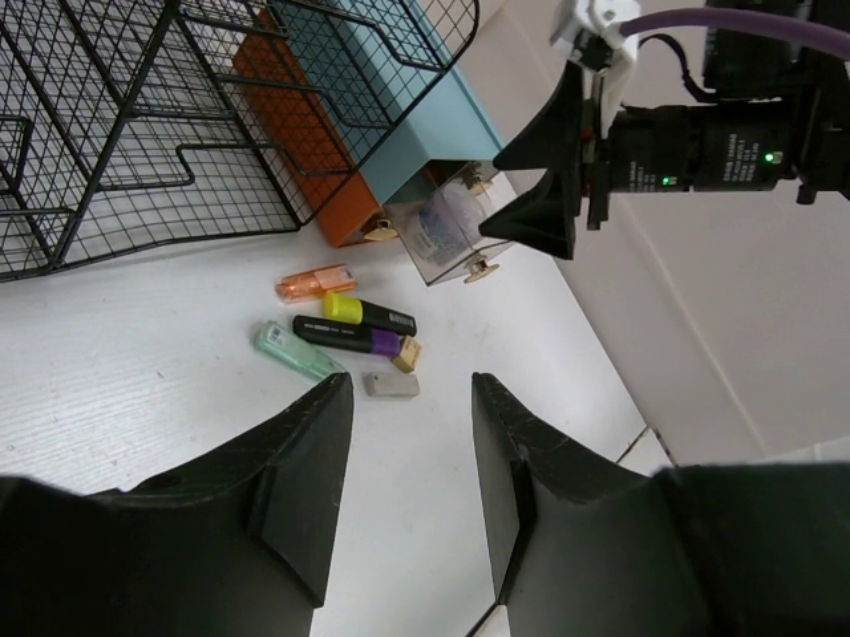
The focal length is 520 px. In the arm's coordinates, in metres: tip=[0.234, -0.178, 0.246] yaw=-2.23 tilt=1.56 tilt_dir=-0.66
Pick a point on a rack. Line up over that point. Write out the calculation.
Rack: pixel (207, 151)
Spot straight below the gripper: (141, 556)
Gap right in the picture ≈ -0.055 m (measured parallel to the ground, though from here the point appears right of the landing spot)
Gap up in the picture ≈ 0.333 m
Picture right, in the arm's axes = (cos(yaw), sin(yaw)) = (cos(-2.23), sin(-2.23)) = (-0.612, -0.790)
Picture up, in the arm's axes = (-sin(yaw), cos(yaw)) = (0.790, -0.612)
Move = gap right × picture right + gap up × picture up = -0.055 × (-0.612, -0.790) + 0.333 × (0.790, -0.612) = (0.297, -0.160) m
Goal = tip + move = (0.234, -0.178) + (0.297, -0.160) = (0.531, -0.338) m
Distance to move = √(0.297² + (-0.160)²) = 0.337 m
Lined up already (within 0.02 m)? 0.337 ≥ 0.02, so no
